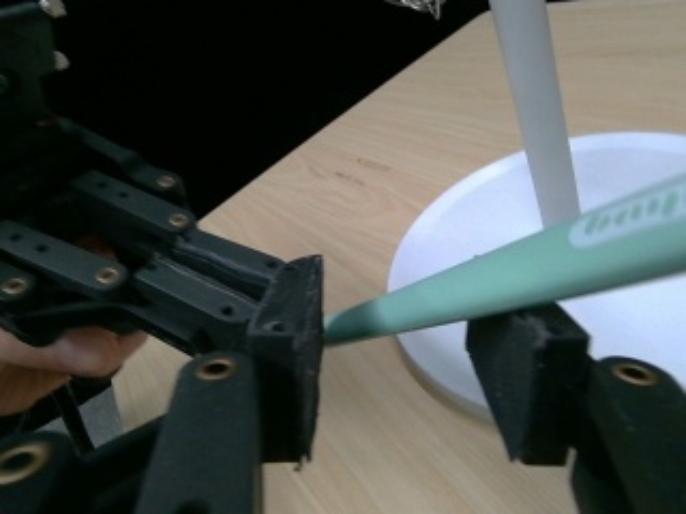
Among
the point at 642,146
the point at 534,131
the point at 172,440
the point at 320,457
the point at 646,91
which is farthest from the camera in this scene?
the point at 646,91

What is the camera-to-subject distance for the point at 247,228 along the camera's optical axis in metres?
0.448

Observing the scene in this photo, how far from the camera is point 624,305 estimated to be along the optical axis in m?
0.211

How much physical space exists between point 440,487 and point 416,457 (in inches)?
0.69

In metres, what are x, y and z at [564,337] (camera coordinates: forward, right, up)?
(0.066, 0.032, -0.011)

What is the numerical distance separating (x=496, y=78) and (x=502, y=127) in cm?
10.0

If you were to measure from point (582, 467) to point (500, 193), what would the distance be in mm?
259

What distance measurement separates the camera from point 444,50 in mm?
565

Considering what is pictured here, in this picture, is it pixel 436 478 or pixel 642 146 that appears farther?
pixel 642 146

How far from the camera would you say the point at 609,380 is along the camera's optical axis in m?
0.064

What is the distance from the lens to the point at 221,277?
0.133 meters

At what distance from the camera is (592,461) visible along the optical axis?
6.4 cm

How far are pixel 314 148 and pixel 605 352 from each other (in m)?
0.384

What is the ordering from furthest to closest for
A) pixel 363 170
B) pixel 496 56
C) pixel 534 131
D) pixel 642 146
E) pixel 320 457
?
pixel 496 56, pixel 363 170, pixel 642 146, pixel 320 457, pixel 534 131

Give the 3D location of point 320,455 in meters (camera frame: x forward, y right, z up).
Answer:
(0.237, -0.011, -0.101)

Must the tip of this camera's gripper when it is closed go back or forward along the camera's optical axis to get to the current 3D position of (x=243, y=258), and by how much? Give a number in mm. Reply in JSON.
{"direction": "forward", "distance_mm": 20}

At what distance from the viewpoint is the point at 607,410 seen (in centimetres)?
6.0

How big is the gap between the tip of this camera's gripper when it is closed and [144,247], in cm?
8.5

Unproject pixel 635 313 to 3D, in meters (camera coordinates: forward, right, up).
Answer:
(0.206, 0.131, -0.025)

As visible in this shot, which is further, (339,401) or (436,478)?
(339,401)

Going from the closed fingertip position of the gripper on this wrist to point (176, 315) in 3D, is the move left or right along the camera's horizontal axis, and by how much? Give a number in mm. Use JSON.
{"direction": "left", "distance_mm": 54}

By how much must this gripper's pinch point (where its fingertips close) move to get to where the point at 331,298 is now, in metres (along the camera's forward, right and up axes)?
(0.210, -0.019, -0.022)

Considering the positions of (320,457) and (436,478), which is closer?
(436,478)

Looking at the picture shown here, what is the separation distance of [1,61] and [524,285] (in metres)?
0.146

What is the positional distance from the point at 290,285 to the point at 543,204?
179 millimetres

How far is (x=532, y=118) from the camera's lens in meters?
0.196

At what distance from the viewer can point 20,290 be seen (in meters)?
0.121
